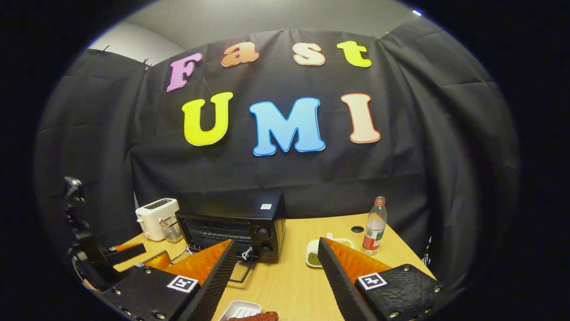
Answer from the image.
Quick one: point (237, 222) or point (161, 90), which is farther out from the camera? point (161, 90)
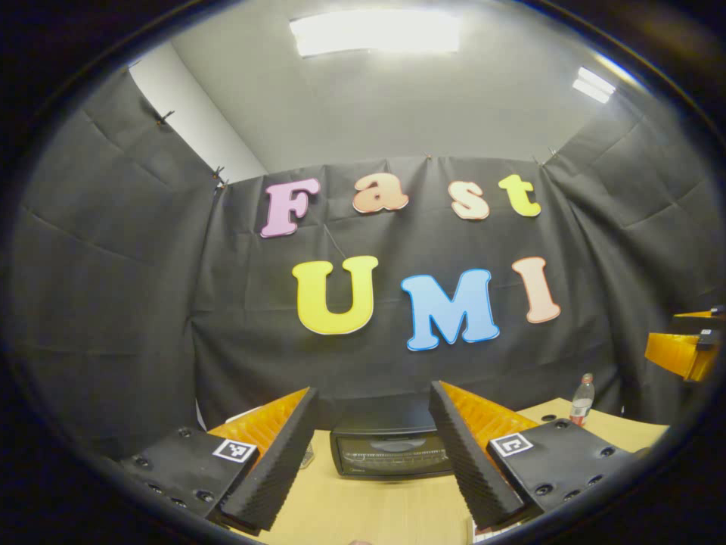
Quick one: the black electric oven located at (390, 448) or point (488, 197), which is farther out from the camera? point (488, 197)
